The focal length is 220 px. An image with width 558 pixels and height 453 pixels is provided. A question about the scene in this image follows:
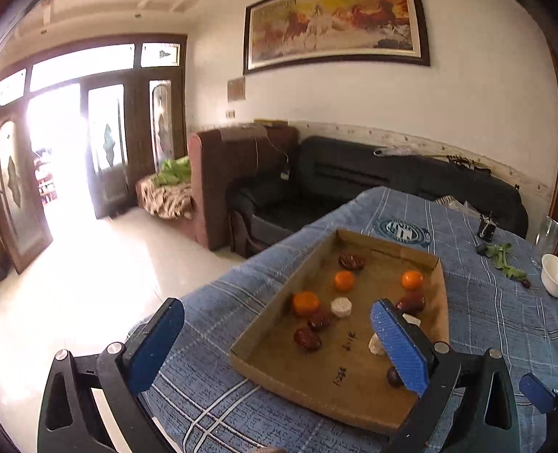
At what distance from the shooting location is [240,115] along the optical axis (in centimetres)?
234.8

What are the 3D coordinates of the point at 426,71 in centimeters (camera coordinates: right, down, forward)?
(105.7, -113.7, 104.4)

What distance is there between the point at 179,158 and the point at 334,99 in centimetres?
250.9

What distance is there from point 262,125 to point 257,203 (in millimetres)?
669

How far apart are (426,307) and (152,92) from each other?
11.807 feet

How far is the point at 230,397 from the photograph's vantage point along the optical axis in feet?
0.497

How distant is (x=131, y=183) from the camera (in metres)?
2.627

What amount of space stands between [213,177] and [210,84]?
1940mm

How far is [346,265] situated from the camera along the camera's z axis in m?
0.338

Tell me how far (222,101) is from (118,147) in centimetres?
155.8

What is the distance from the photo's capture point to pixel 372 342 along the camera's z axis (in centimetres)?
20.1

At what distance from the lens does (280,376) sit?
0.185 metres

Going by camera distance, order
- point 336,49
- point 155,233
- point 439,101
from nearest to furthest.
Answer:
point 439,101 → point 336,49 → point 155,233

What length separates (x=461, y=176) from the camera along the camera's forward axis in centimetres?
103.8

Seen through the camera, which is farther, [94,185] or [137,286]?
[94,185]

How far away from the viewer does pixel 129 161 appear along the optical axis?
2497 mm

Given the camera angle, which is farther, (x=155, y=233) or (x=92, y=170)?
(x=92, y=170)

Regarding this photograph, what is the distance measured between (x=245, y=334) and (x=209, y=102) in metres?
3.139

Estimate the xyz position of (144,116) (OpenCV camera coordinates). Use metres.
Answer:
(-1.887, -1.573, 2.450)

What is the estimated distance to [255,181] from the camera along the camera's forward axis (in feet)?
5.211

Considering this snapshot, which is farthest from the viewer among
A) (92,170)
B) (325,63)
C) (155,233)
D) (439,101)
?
(92,170)

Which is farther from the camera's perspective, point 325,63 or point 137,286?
point 325,63

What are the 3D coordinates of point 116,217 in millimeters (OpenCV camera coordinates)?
(-2111, -140, 2327)
